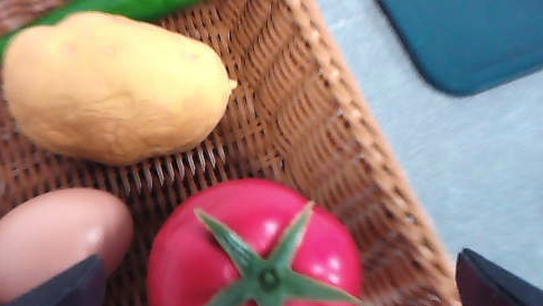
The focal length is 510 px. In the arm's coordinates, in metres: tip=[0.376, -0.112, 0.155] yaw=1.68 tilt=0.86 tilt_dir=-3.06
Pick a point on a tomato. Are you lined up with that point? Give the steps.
Tomato: pixel (258, 293)
Spot straight below the gripper: (281, 305)
Offset right in the picture: about -0.008 m
Offset up in the picture: about 0.004 m
Picture right, in the arm's axes = (cos(yaw), sin(yaw)) = (cos(1.68), sin(1.68)) = (-0.109, 0.994)
Picture up, in the arm's axes = (-sin(yaw), cos(yaw)) = (-0.994, -0.109)
Move = offset right * picture right + offset up * picture up = -0.008 * (-0.109, 0.994) + 0.004 * (-0.994, -0.109) = (-0.003, -0.008) m
Goal = tip + move = (0.376, -0.112) + (-0.003, -0.008) = (0.373, -0.120) m
Length of the move = sqrt((-0.003)^2 + (-0.008)^2) = 0.009 m
Lined up (within 0.02 m)? 0.009 < 0.02, so yes
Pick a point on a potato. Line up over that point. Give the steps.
Potato: pixel (112, 86)
Spot straight below the gripper: (281, 305)
Offset right in the picture: about -0.067 m
Offset up in the picture: about 0.086 m
Picture right, in the arm's axes = (cos(yaw), sin(yaw)) = (cos(1.68), sin(1.68)) = (-0.109, 0.994)
Picture up, in the arm's axes = (-sin(yaw), cos(yaw)) = (-0.994, -0.109)
Move = offset right * picture right + offset up * picture up = -0.067 * (-0.109, 0.994) + 0.086 * (-0.994, -0.109) = (-0.078, -0.076) m
Goal = tip + move = (0.376, -0.112) + (-0.078, -0.076) = (0.298, -0.188) m
Length of the move = sqrt((-0.078)^2 + (-0.076)^2) = 0.109 m
Already lined up (within 0.02 m)? 0.109 >= 0.02, so no
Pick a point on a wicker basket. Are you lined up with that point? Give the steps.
Wicker basket: pixel (358, 166)
Spot straight below the gripper: (281, 305)
Offset right in the picture: about 0.034 m
Offset up in the picture: about 0.061 m
Picture right, in the arm's axes = (cos(yaw), sin(yaw)) = (cos(1.68), sin(1.68)) = (-0.109, 0.994)
Picture up, in the arm's axes = (-sin(yaw), cos(yaw)) = (-0.994, -0.109)
Move = offset right * picture right + offset up * picture up = 0.034 * (-0.109, 0.994) + 0.061 * (-0.994, -0.109) = (-0.064, 0.027) m
Goal = tip + move = (0.376, -0.112) + (-0.064, 0.027) = (0.312, -0.085) m
Length of the move = sqrt((-0.064)^2 + 0.027^2) = 0.069 m
Lined up (within 0.02 m)? 0.069 >= 0.02, so no
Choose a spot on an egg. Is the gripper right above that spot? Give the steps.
Egg: pixel (54, 240)
Spot straight below the gripper: (281, 305)
Offset right in the picture: about -0.087 m
Offset up in the picture: about 0.030 m
Picture right, in the arm's axes = (cos(yaw), sin(yaw)) = (cos(1.68), sin(1.68)) = (-0.109, 0.994)
Picture up, in the arm's axes = (-sin(yaw), cos(yaw)) = (-0.994, -0.109)
Move = offset right * picture right + offset up * picture up = -0.087 * (-0.109, 0.994) + 0.030 * (-0.994, -0.109) = (-0.020, -0.090) m
Goal = tip + move = (0.376, -0.112) + (-0.020, -0.090) = (0.356, -0.202) m
Length of the move = sqrt((-0.020)^2 + (-0.090)^2) = 0.092 m
Lined up (within 0.02 m)? 0.092 >= 0.02, so no
